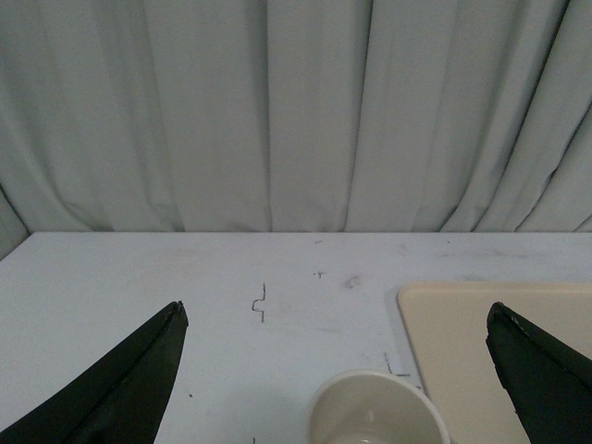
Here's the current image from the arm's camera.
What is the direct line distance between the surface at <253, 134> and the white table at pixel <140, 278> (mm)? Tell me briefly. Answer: Best guess: 255 mm.
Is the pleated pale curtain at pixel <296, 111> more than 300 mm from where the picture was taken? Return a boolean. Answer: true
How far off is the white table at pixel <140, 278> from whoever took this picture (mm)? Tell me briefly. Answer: I'd estimate 514 mm.
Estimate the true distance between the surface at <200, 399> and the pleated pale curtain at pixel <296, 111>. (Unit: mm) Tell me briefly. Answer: approx 352 mm
